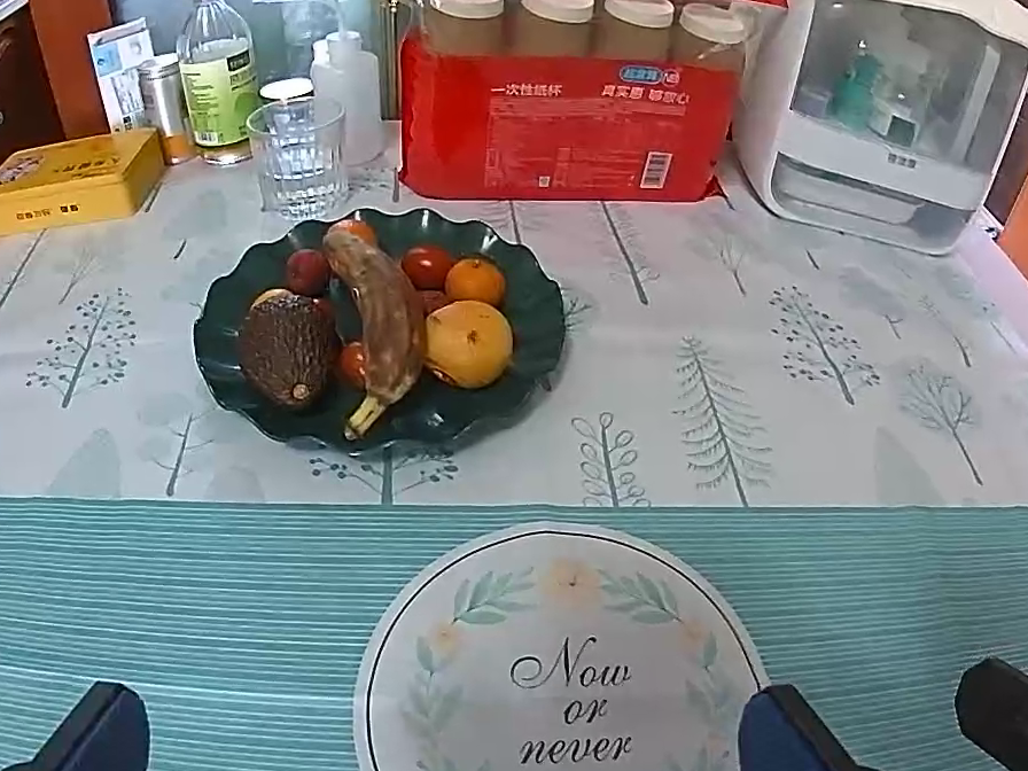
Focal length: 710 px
> A bar sliding in from the left side of the image would reach which one last, the orange at pixel (474, 280) or the avocado?
The orange
> To tow the orange at pixel (474, 280) over to the avocado, which way should the robot drag it, right or left?
Left
